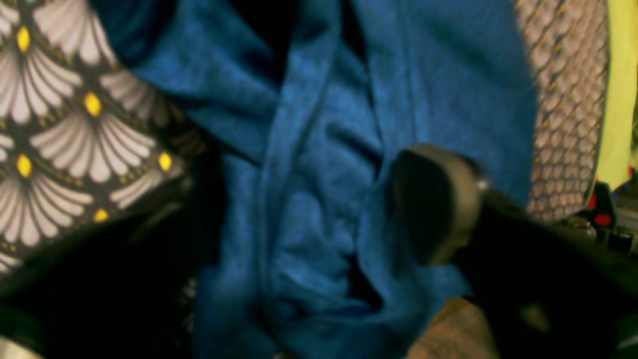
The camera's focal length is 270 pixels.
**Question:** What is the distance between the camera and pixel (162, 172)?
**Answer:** 9.9 cm.

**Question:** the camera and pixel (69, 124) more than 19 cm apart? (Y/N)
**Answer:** N.

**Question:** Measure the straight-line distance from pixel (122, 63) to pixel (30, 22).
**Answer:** 2.3 cm.

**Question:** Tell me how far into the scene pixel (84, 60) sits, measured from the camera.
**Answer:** 8.3 cm.

